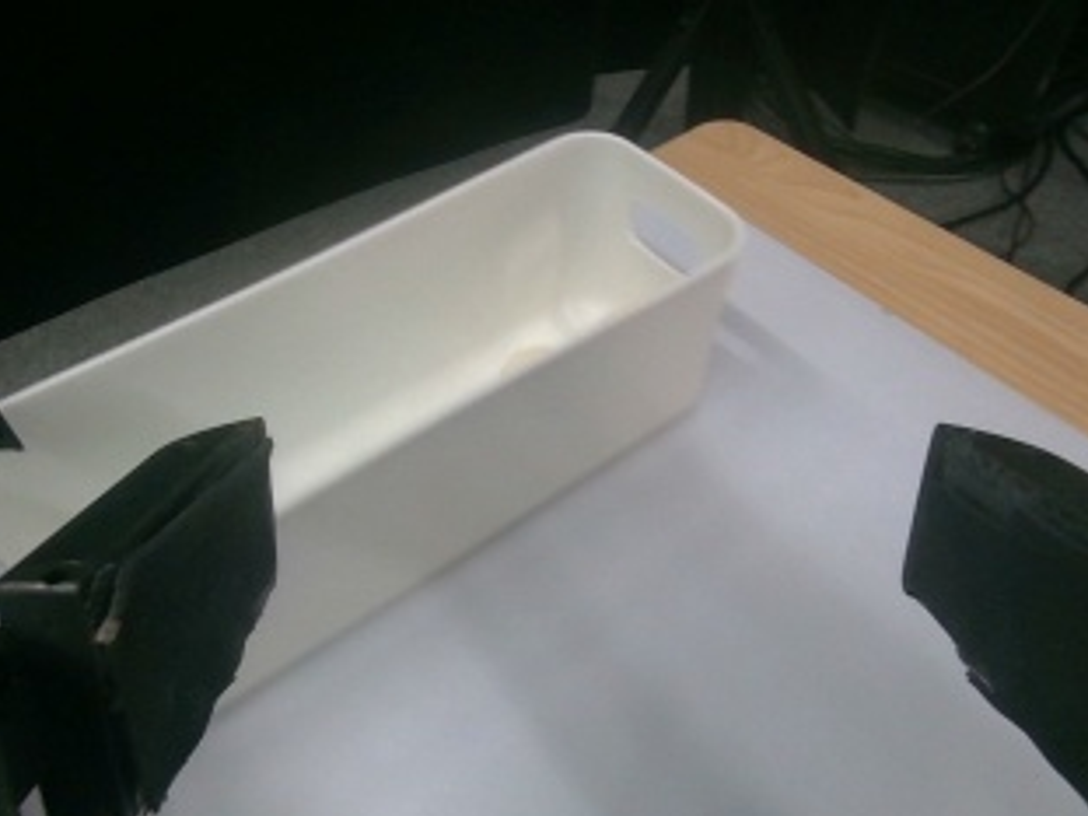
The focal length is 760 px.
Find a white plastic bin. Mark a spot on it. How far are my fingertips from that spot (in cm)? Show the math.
Where the fingertips would meet: at (572, 463), depth ≈ 11.2 cm
White plastic bin: at (456, 358), depth ≈ 35.5 cm
Forward = object depth - fingertip depth = 35.5 - 11.2 = 24.3 cm
Right of the fingertips ≈ -3.5 cm
Down from the fingertips ≈ -3.4 cm
Straight-line distance = sqrt(forward^2 + right^2 + down^2) = sqrt(24.3^2 + (-3.5)^2 + (-3.4)^2) = 24.8 cm
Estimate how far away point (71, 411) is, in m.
0.26
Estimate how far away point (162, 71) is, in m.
1.02
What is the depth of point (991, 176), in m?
1.40
